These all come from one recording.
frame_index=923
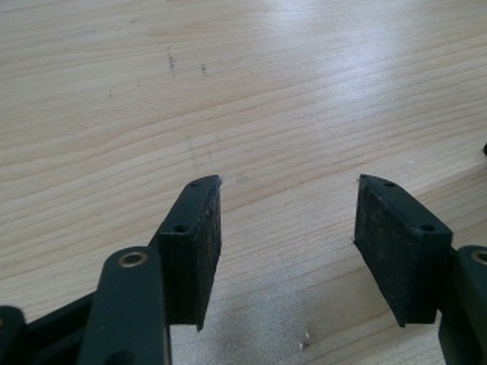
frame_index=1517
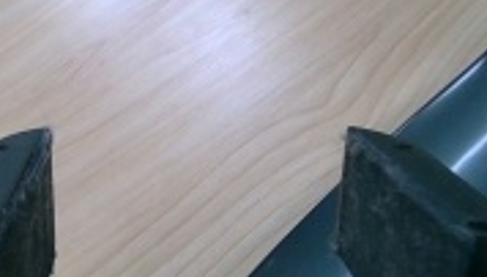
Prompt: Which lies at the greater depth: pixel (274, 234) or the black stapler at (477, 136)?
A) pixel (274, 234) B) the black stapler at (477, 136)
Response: A

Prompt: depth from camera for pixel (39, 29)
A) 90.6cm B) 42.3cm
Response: B

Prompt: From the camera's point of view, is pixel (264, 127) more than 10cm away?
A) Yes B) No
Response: A

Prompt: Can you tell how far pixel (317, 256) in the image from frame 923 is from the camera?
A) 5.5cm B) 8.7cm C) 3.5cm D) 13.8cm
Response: D

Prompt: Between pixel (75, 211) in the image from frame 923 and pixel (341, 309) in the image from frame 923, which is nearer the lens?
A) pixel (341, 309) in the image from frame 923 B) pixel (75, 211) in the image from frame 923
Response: A

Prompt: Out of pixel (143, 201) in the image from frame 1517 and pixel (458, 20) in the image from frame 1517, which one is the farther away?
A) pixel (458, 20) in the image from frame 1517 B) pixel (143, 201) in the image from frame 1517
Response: A

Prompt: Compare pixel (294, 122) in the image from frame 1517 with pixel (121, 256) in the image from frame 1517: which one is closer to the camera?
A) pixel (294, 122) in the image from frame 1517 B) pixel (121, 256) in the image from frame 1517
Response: B

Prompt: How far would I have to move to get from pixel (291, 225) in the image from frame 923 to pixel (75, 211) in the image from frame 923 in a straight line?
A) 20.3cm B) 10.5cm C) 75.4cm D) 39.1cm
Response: B

